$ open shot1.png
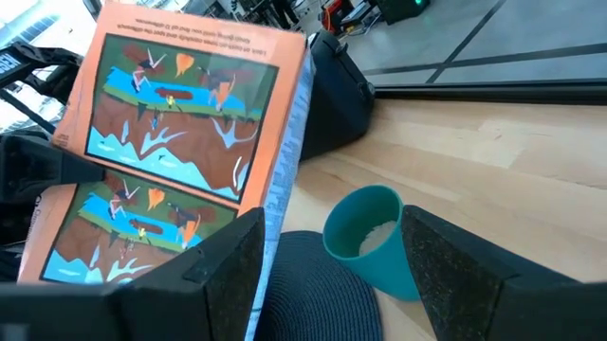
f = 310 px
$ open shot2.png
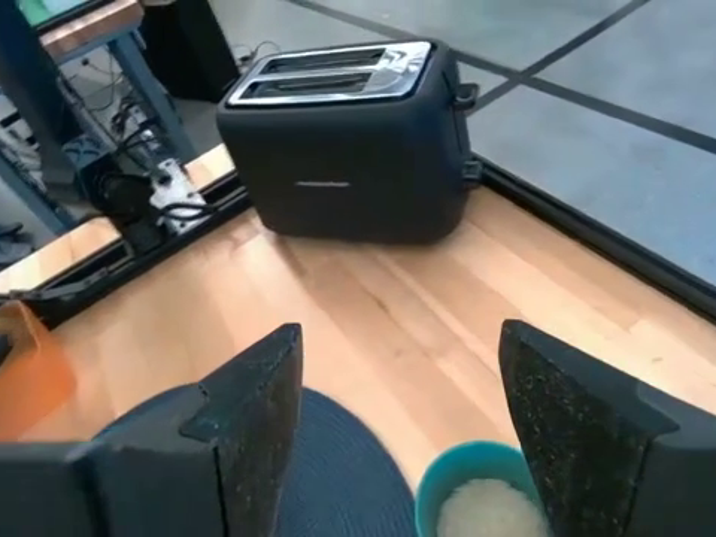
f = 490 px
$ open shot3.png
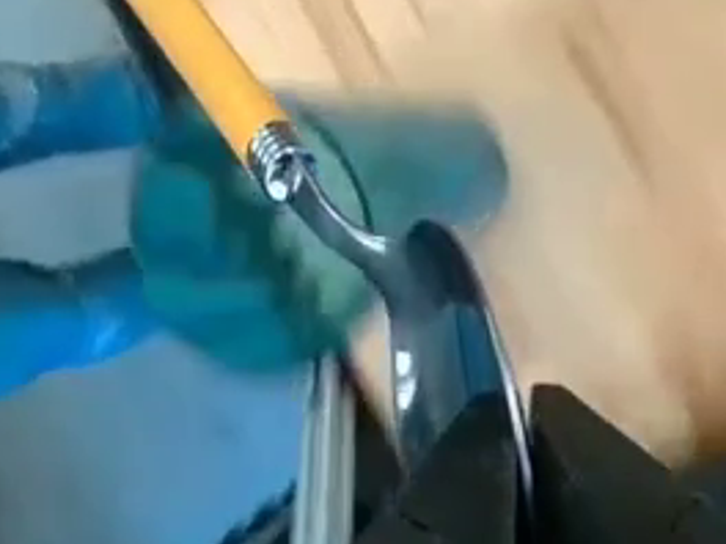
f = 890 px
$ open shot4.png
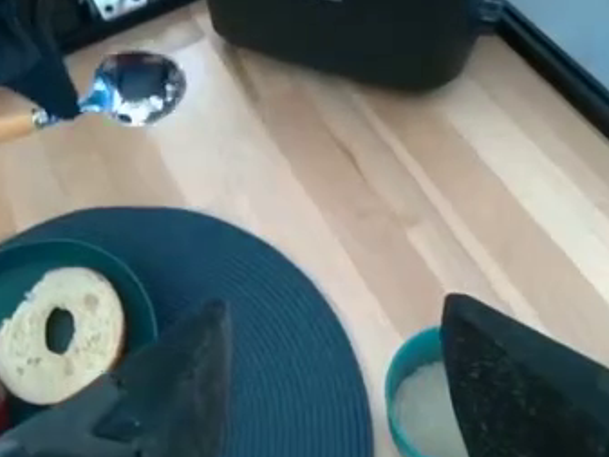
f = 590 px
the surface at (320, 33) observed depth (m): 0.506
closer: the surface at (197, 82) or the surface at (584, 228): surface at (584, 228)
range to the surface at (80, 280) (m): 0.440
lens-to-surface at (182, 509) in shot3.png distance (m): 1.676
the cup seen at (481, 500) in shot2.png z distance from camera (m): 0.312
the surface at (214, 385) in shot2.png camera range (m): 0.074
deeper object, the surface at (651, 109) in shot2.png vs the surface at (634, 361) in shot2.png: surface at (651, 109) in shot2.png
